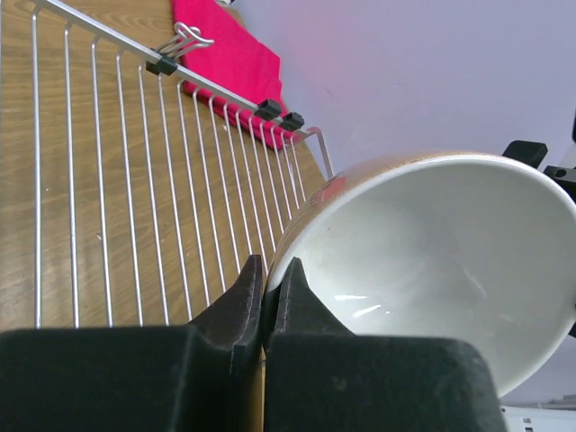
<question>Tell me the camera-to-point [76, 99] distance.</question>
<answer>347 mm</answer>
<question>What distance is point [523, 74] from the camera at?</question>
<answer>559 mm</answer>
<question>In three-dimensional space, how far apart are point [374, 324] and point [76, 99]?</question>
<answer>353 mm</answer>
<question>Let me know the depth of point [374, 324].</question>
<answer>175 mm</answer>
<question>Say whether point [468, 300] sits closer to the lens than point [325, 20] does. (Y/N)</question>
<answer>Y</answer>
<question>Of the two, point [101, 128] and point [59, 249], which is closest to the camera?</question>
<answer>point [59, 249]</answer>
